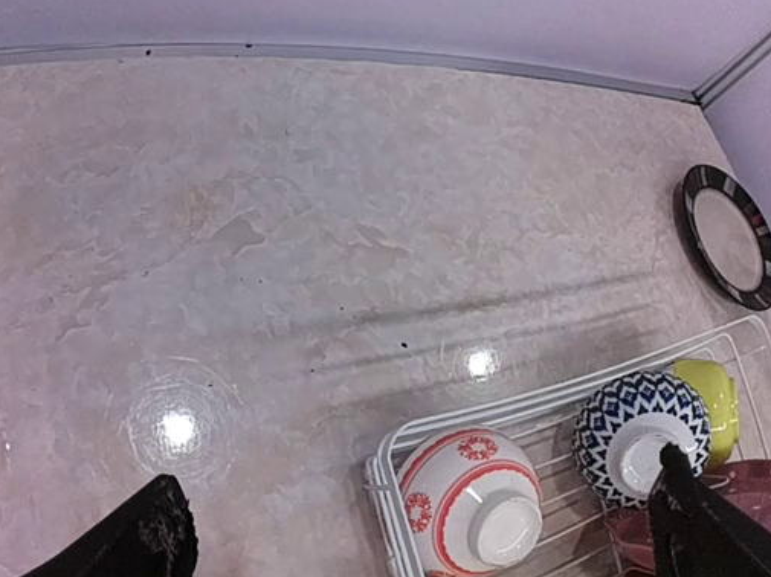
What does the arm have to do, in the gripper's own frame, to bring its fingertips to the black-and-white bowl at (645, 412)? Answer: right: 17.0 centimeters; down: 18.1 centimeters; forward: 19.9 centimeters
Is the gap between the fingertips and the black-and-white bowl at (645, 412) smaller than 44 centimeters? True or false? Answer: true
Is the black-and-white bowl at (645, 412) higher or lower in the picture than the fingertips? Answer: higher
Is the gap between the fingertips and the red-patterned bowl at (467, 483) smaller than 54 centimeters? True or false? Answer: true
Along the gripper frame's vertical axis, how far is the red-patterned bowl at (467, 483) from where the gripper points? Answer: down: 17.8 centimeters
